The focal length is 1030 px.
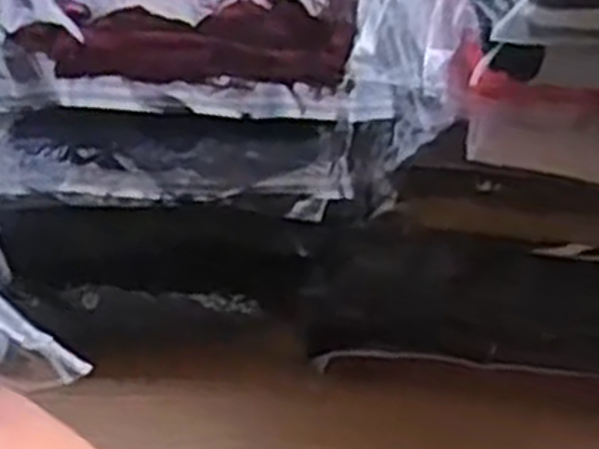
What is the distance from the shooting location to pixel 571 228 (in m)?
0.639

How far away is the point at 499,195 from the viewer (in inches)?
23.92

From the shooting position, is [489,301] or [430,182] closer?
[430,182]

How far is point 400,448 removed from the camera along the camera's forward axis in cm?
72.8

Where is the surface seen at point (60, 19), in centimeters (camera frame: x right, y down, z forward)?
(-12.1, -10.5, 51.2)

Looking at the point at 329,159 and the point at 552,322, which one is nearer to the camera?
the point at 329,159

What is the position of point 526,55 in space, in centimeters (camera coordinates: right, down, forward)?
(10.1, -7.7, 48.6)

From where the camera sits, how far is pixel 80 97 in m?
0.520

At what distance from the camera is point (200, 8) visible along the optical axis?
52.7 cm

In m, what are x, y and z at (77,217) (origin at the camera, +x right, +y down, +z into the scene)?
(-0.137, -0.004, 0.627)

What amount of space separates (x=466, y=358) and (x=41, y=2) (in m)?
0.374

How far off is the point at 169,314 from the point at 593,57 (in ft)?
1.016

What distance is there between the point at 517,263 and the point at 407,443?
0.503 feet

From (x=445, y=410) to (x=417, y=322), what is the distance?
0.246ft

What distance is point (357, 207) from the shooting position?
0.605 metres

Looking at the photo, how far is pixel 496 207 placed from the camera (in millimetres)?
615

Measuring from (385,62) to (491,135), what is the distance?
69 mm

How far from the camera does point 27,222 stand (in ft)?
2.022

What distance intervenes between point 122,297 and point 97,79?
0.593 ft

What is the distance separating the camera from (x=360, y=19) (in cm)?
57.5

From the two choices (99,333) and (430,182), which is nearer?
(430,182)
